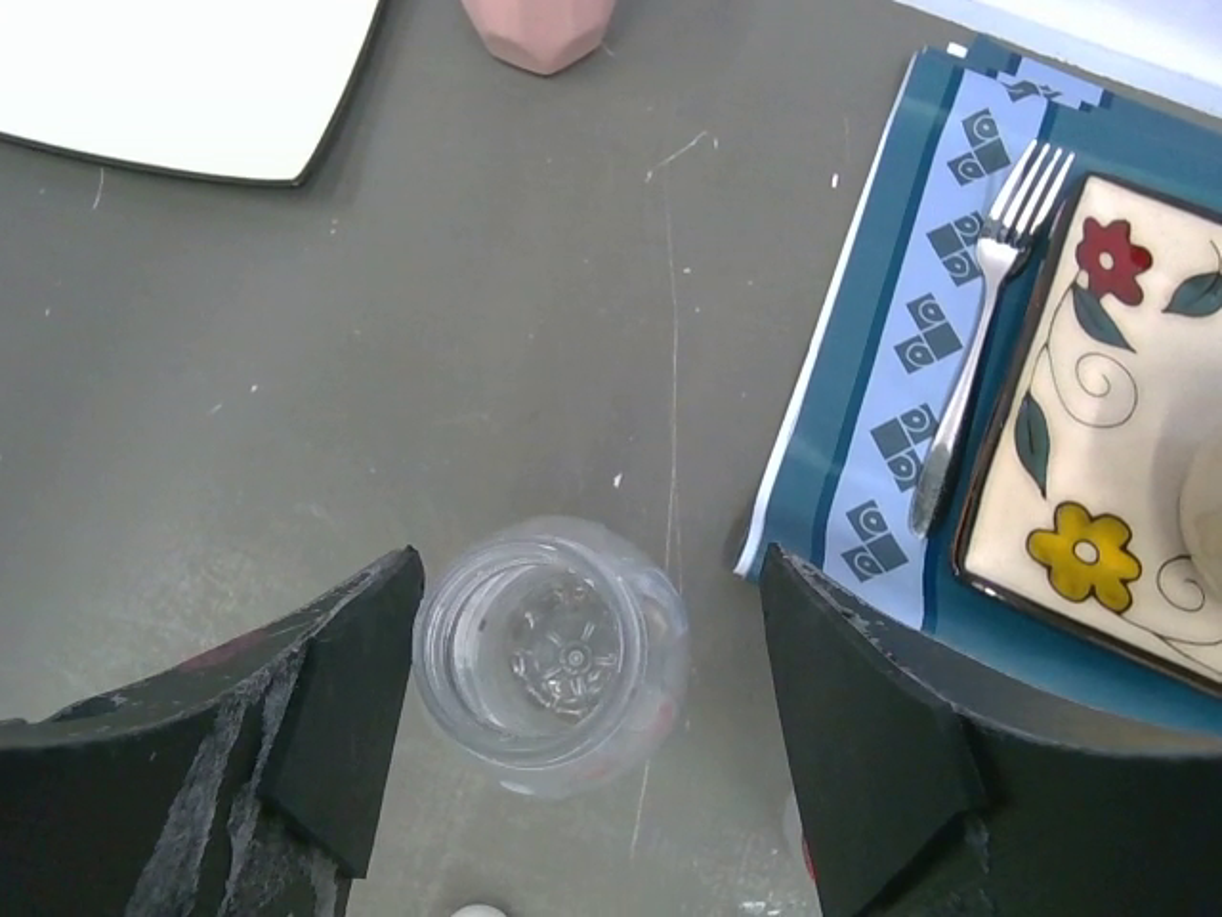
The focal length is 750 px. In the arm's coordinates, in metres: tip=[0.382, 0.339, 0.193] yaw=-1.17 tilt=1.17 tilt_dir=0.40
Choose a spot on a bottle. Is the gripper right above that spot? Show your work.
Bottle: pixel (554, 583)
Where the gripper would land: (589, 630)
Offset right in the image ~ -0.014 m
Offset up in the image ~ 0.020 m
Image right, in the arm's axes = (cos(yaw), sin(yaw)) = (cos(-1.17), sin(-1.17)) = (0.390, -0.921)
Image up, in the arm's axes = (-sin(yaw), cos(yaw)) = (0.921, 0.390)
Move = offset right * image right + offset up * image up = -0.014 * (0.390, -0.921) + 0.020 * (0.921, 0.390) = (0.013, 0.021) m
New position = tip + move = (0.382, 0.339) + (0.013, 0.021) = (0.395, 0.360) m
Distance to move = sqrt(0.013**2 + 0.021**2) = 0.025 m
Lined up (within 0.02 m)? 0.025 >= 0.02, so no
